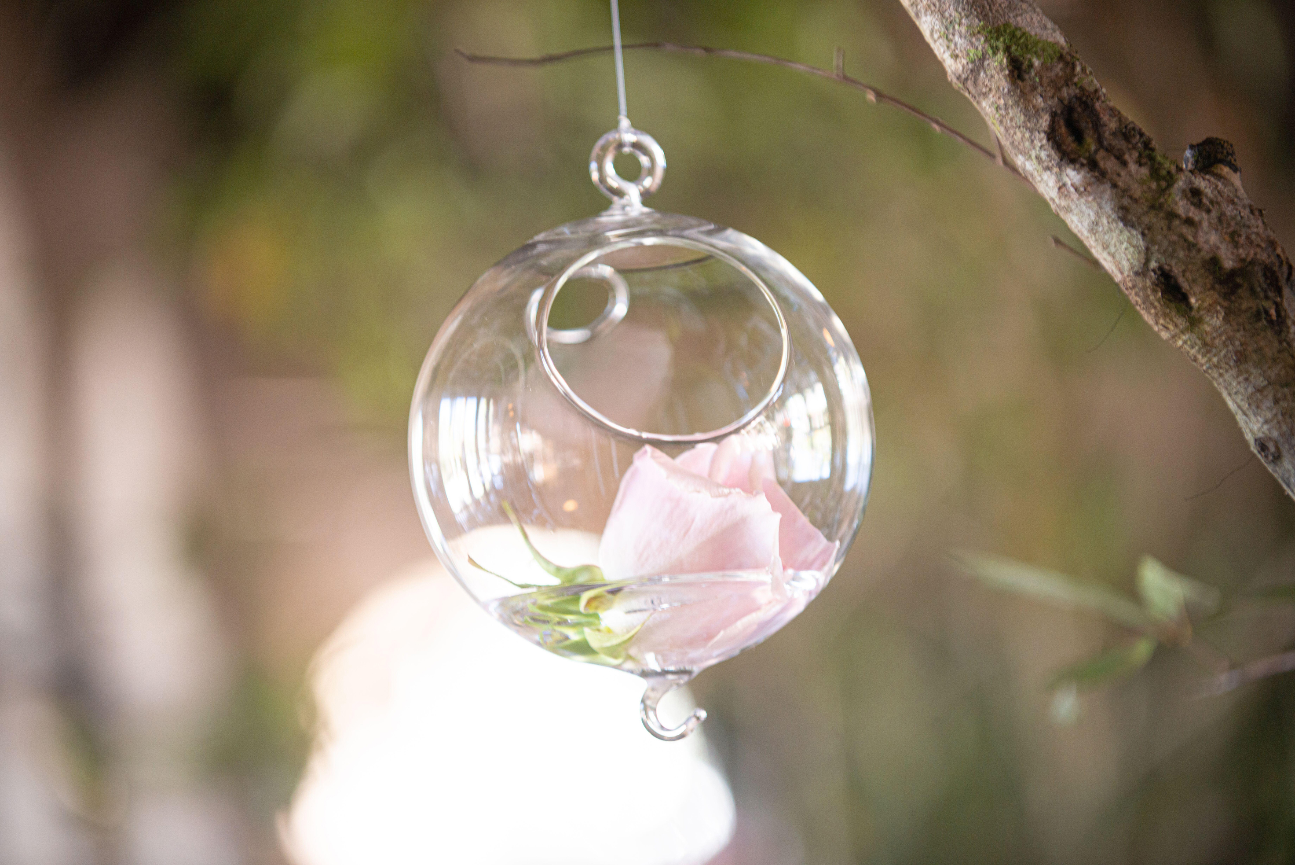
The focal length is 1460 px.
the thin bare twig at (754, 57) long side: 5.2 inches
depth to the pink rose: 11.5 inches
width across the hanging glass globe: 3.9 inches
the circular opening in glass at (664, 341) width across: 2.3 inches
